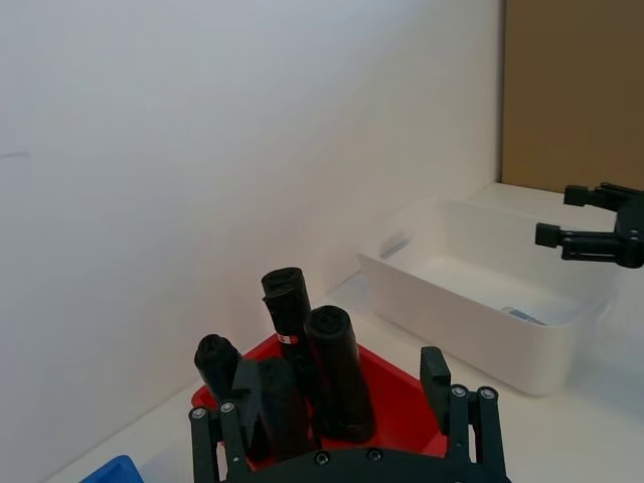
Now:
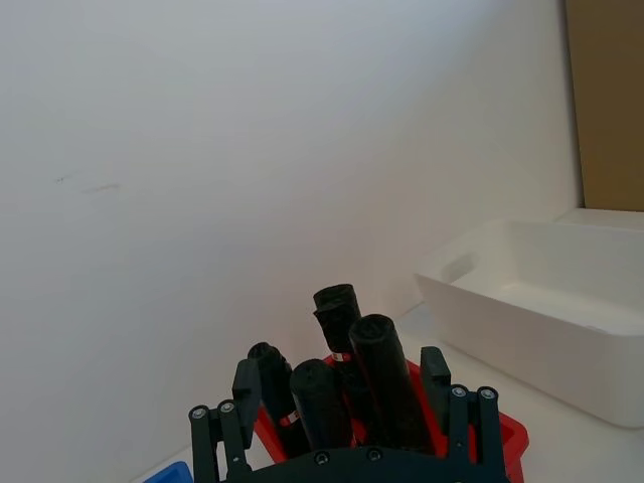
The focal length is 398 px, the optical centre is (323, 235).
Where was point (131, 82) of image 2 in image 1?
[38, 21]
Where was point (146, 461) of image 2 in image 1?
[73, 450]
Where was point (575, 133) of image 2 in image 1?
[500, 111]
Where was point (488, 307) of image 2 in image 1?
[428, 290]
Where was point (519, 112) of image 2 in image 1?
[457, 88]
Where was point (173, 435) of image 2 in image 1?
[104, 420]
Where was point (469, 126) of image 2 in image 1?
[412, 100]
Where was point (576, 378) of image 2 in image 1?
[499, 356]
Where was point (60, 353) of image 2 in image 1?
out of view
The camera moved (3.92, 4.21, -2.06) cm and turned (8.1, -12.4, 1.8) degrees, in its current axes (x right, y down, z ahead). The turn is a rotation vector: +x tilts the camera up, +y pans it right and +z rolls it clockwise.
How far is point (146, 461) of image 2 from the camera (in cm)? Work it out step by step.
Match in image 1: (73, 450)
Lens distortion: small
Corrected for the turn = (73, 450) rotated by (-8.1, 12.4, -1.8) degrees = (172, 507)
Disparity in y = 507 - 461 = 46 px
Pixels from centre = 507 - 235 = 272 px
Depth = (focal length * move down - pixels from centre * move ahead) / disparity = (398 * 4.21 - 272 * (-2.06)) / 46 = (1675.58 - (-560.32)) / 46 = 2235.9 / 46 = 48.6 cm
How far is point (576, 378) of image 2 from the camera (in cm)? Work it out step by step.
Match in image 1: (499, 356)
Lens distortion: small
Corrected for the turn = (499, 356) rotated by (-8.1, 12.4, -1.8) degrees = (636, 435)
Disparity in x = 636 - 576 = 60 px
Pixels from centre = 636 - 323 = 313 px
Depth = (focal length * move right - pixels from centre * move ahead) / disparity = (398 * 3.92 - 313 * (-2.06)) / 60 = (1560.16 - (-644.78)) / 60 = 2204.94 / 60 = 36.7 cm
